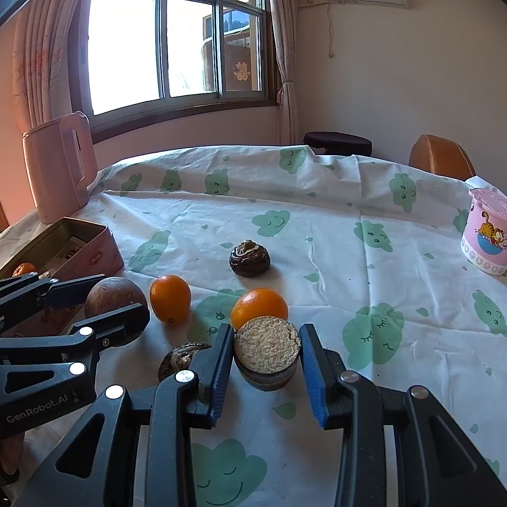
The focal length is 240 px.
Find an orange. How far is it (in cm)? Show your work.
Location: (262, 302)
Opposite edges: (230, 313), (285, 301)
Size in pixels = sqrt((285 - 230)^2 + (313 - 301)^2) = 56 px
True size: about 3.7 cm
Distance from the camera = focal length * true size / size in pixels = 240 * 3.7 / 56 = 15.9 cm
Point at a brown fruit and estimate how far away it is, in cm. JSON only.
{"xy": [113, 293], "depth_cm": 12.8}
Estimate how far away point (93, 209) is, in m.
0.360
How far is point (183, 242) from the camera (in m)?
0.258
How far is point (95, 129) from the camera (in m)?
0.840
